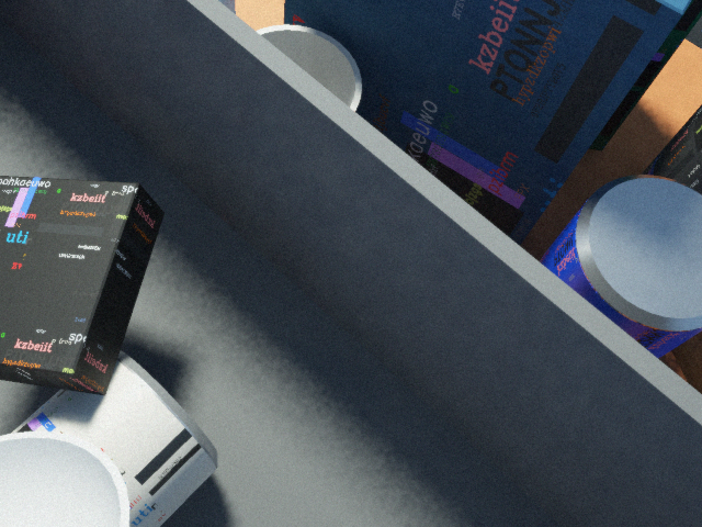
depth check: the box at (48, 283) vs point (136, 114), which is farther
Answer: point (136, 114)
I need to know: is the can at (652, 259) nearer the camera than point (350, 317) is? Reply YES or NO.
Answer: YES.
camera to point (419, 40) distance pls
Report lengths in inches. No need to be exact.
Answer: 14
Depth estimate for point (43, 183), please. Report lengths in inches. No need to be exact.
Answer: 14
